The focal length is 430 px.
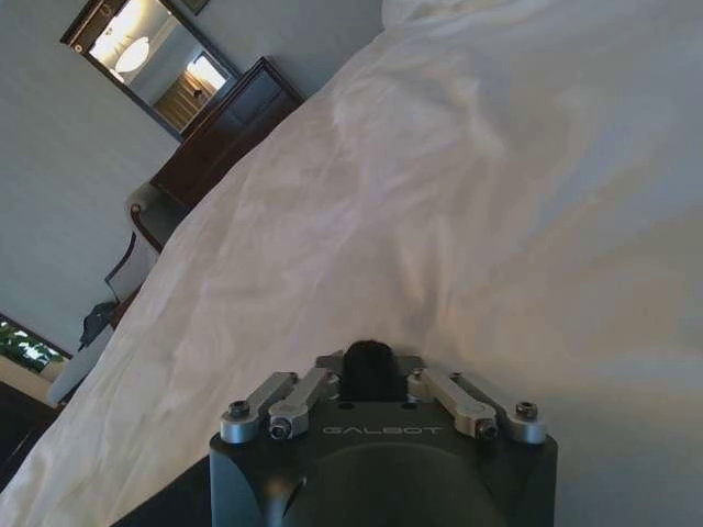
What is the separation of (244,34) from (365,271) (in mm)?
3198

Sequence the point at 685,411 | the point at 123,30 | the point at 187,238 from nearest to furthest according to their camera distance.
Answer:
1. the point at 685,411
2. the point at 187,238
3. the point at 123,30

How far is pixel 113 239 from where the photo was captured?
3.518 meters

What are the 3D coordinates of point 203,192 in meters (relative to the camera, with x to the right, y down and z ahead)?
(-0.993, -0.519, 2.985)

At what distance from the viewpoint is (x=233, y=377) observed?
35.5cm

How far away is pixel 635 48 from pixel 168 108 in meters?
3.382

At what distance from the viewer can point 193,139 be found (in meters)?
2.825

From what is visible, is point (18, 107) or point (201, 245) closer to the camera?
point (201, 245)

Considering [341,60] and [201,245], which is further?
[341,60]

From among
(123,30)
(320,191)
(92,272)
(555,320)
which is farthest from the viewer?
(92,272)

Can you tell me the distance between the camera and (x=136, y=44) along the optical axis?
2921 millimetres

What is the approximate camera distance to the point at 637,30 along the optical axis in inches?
10.13

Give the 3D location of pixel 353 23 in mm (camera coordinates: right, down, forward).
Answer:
(45, -1712, 3000)

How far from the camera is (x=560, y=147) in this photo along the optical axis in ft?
0.746

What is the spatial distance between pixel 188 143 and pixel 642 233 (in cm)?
302.0

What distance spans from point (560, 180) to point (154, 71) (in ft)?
11.227

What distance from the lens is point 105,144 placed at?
319.9cm

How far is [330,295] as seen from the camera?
0.326 metres

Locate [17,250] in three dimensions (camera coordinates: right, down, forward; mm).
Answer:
(-2691, -134, 3483)

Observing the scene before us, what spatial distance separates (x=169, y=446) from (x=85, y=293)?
3954 millimetres

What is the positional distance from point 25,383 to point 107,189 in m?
2.428

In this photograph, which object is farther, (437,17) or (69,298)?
(69,298)

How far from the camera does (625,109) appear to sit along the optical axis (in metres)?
0.213
